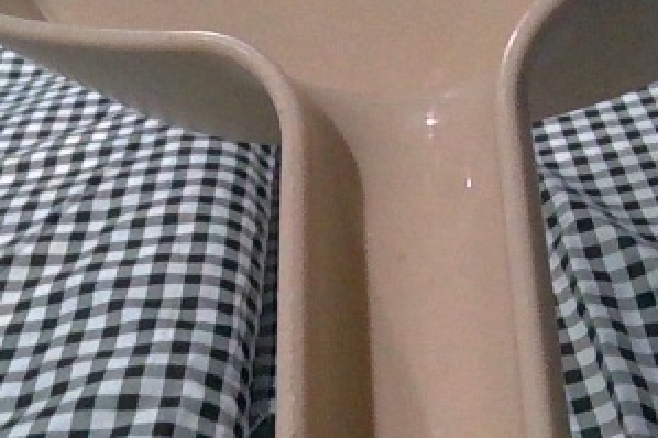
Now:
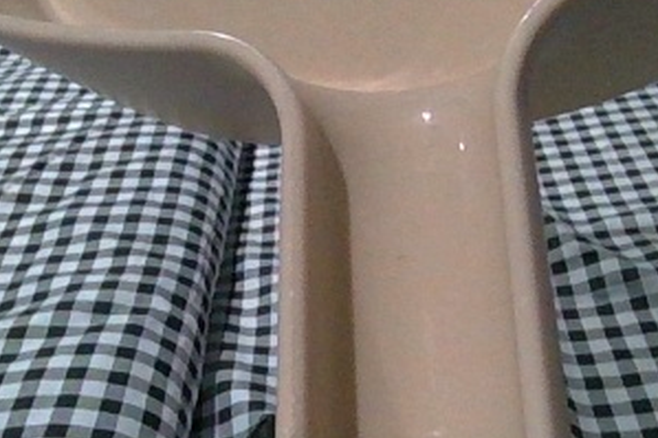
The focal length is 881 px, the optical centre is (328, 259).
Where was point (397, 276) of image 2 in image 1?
moved
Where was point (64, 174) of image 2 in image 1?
[81, 227]
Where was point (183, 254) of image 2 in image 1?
[216, 319]
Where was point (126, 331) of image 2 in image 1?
[156, 432]
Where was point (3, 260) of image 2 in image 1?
[18, 341]
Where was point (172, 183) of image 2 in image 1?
[199, 229]
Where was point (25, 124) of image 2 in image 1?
[37, 165]
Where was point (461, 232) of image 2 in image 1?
moved
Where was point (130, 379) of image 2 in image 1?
out of view
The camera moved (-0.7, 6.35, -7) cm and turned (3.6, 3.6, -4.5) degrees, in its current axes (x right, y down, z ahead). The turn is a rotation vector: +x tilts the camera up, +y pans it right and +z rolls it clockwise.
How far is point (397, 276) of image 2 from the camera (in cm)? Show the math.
In image 1: it moved, so can't triangulate
Estimated depth ~ 10.3 cm
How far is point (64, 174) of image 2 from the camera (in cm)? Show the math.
In image 1: (81, 227)
Lens distortion: small
With the camera's turn undone = (81, 227) rotated by (-3.6, -3.6, 4.5) degrees = (22, 260)
Shift in y = 260 - 174 = 86 px
Pixels from centre = 260 - 259 = 1 px
Depth = (focal length * move down - pixels from centre * move ahead) / shift = (881 * 6.35 - 1 * (-7)) / 86 = (5594.35 - (-7)) / 86 = 5601.35 / 86 = 65.1 cm
